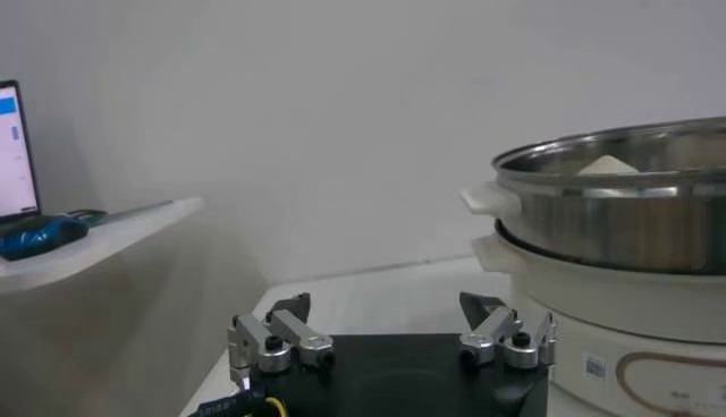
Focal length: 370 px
distant one of the spot at pixel (32, 241), the spot at pixel (172, 203):
The spot at pixel (172, 203)
depth of the spot at pixel (235, 210):
0.725 m
depth at the spot at pixel (551, 150):
0.463 m
the spot at pixel (272, 237) z distance from camera:
0.734 m
estimated depth of the spot at pixel (23, 380):
0.845 m
the spot at pixel (663, 42) distance from lens:
0.619 m
the spot at pixel (663, 42) / the spot at pixel (23, 380) distance:
1.463 m
